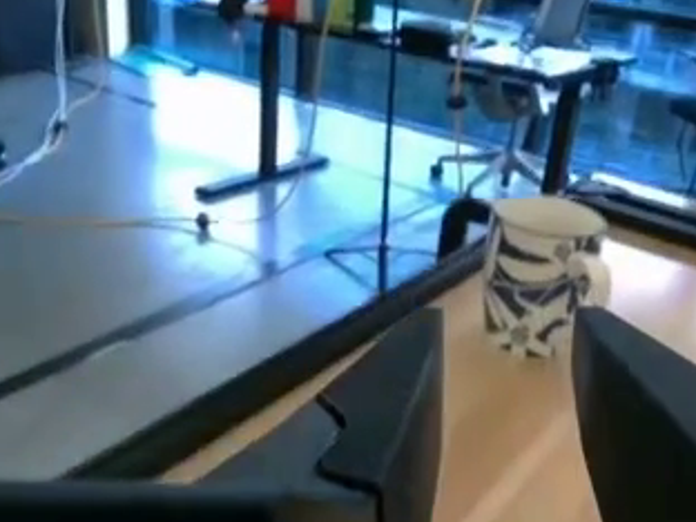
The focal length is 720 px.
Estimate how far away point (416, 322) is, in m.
0.099
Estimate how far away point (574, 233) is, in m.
0.517
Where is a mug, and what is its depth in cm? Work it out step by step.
Location: (545, 273)
Endpoints: (547, 197), (547, 355)
Apparent size = 355 - 197 = 158 px
True size ≈ 12.2 cm
Depth = focal length · true size / apparent size = 720 · 12.2 / 158 = 55.6 cm
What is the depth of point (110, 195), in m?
2.875
